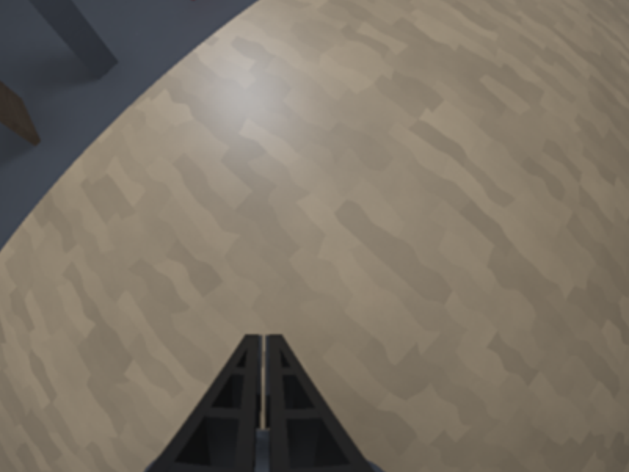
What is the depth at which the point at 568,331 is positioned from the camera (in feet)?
0.442

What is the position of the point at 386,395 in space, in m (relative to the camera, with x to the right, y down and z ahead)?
(0.033, 0.070, 0.134)

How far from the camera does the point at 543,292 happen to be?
0.458ft

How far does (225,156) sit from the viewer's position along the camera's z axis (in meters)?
0.158

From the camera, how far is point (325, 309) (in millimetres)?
142

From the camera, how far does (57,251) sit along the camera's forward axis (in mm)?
149

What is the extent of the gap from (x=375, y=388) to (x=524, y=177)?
4.93 inches

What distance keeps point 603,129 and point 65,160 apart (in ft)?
4.798

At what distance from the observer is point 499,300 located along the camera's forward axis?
5.51 inches

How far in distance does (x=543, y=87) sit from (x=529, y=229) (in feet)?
0.313

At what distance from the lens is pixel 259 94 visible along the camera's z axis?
0.540ft

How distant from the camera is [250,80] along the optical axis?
16.7 centimetres

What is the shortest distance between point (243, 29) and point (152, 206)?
123mm

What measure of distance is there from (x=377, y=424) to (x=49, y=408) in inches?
6.81

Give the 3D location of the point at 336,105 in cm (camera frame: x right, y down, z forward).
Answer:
(1.2, -6.6, 16.2)

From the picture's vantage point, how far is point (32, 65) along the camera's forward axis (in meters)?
1.158

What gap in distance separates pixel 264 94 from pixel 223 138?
33mm

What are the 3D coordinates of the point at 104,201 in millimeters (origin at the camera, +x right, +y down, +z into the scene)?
(-113, -16, 155)
